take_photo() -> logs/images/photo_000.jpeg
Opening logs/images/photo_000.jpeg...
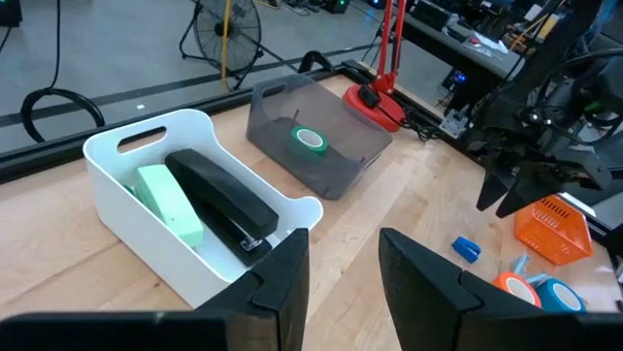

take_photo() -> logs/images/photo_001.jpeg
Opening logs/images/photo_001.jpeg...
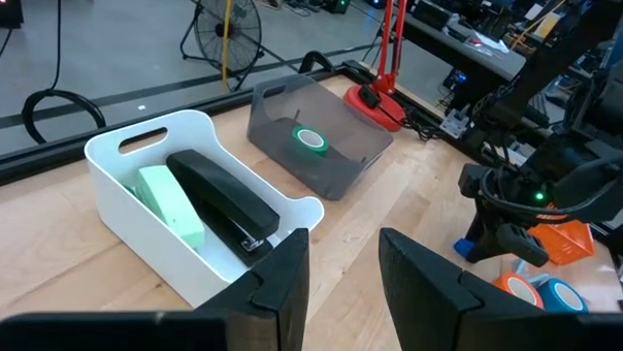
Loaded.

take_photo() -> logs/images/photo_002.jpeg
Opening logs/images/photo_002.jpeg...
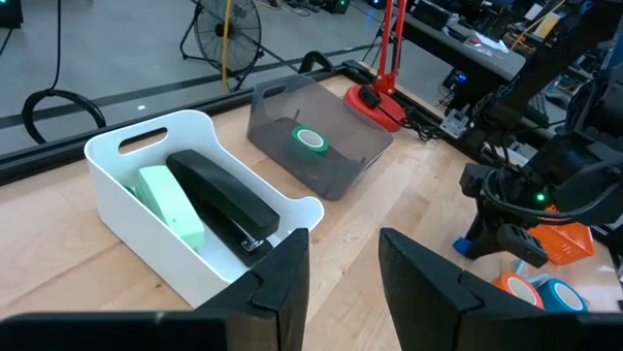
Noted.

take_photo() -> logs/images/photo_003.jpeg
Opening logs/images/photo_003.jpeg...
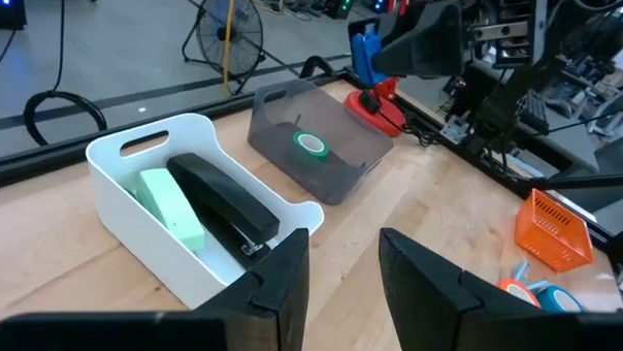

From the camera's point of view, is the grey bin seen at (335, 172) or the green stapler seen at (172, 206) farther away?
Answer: the grey bin
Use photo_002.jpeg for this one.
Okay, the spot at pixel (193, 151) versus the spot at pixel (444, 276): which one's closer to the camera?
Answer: the spot at pixel (444, 276)
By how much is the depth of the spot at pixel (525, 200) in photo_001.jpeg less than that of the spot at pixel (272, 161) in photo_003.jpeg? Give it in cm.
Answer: 7.9 cm
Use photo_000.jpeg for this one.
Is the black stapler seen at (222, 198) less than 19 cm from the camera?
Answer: no
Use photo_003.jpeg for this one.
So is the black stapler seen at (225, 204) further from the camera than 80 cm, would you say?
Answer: no
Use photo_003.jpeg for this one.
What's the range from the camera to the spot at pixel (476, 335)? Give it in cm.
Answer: 5.3 cm
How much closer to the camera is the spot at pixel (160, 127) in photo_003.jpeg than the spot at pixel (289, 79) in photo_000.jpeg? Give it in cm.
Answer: 20.1 cm
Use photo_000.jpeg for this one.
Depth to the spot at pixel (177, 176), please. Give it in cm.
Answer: 36.4 cm
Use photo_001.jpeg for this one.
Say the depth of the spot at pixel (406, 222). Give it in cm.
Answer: 51.0 cm
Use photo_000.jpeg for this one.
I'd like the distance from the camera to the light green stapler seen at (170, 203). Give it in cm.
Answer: 30.3 cm
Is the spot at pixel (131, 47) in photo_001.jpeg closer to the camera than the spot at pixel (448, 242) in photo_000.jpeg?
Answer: no
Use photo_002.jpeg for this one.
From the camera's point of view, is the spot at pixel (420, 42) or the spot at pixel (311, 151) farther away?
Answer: the spot at pixel (420, 42)
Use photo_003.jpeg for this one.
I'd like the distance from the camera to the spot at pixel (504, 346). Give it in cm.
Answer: 4.6 cm
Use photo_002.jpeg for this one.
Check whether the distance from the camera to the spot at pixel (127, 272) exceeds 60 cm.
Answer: no
